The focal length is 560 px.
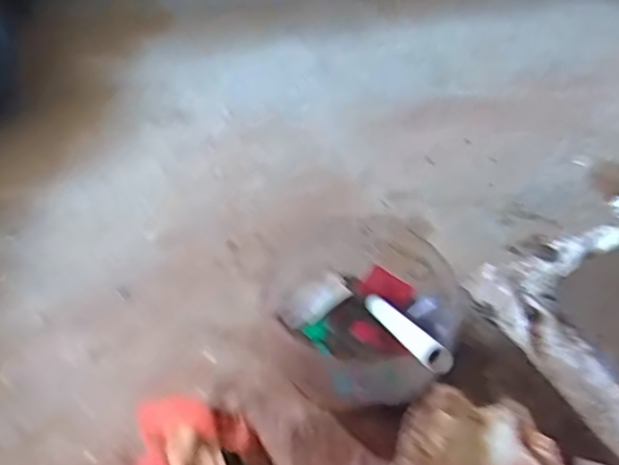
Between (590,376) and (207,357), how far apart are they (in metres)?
0.497

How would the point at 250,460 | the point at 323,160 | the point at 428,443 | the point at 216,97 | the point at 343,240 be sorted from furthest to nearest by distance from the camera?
the point at 216,97 > the point at 323,160 > the point at 343,240 > the point at 428,443 > the point at 250,460

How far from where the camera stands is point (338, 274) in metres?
0.826

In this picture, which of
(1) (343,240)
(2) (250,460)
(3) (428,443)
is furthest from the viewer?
(1) (343,240)

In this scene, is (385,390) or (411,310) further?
(411,310)

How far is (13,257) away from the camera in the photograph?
88.9 cm

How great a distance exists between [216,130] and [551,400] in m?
0.800

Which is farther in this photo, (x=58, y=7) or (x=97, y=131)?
(x=58, y=7)

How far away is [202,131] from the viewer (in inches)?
45.87

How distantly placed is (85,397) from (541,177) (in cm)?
87.4

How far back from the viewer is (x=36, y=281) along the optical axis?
86.1cm

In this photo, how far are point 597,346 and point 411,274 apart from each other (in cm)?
26.7

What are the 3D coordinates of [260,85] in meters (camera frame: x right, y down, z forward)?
(-0.110, -0.332, 1.274)

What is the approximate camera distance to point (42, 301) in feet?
2.704

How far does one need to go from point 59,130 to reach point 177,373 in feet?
2.215

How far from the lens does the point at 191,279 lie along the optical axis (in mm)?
866

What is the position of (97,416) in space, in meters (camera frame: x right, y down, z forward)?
(-0.256, 0.222, 0.681)

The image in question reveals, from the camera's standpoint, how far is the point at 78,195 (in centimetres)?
98.4

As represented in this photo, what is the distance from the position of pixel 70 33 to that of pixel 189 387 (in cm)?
112.9

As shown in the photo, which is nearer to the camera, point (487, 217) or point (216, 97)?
point (487, 217)

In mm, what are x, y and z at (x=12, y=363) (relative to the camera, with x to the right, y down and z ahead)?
(-386, 170, 735)

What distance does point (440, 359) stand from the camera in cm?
54.1

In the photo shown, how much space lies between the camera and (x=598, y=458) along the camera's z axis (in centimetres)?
65.0
